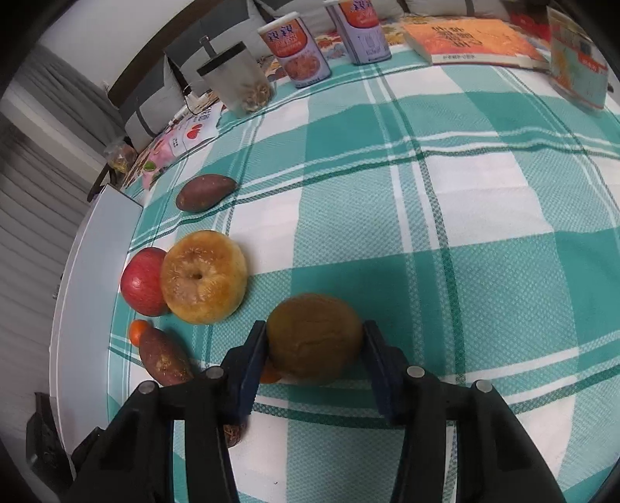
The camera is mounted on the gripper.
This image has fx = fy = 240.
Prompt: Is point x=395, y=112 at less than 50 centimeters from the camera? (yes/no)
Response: yes

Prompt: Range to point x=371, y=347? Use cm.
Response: 9.6 centimeters

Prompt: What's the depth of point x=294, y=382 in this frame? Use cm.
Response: 10.5 centimeters

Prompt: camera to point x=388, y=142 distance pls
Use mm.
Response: 171 millimeters

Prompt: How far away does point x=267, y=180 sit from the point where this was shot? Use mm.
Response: 217 millimeters

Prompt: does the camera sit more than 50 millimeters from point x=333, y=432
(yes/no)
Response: yes

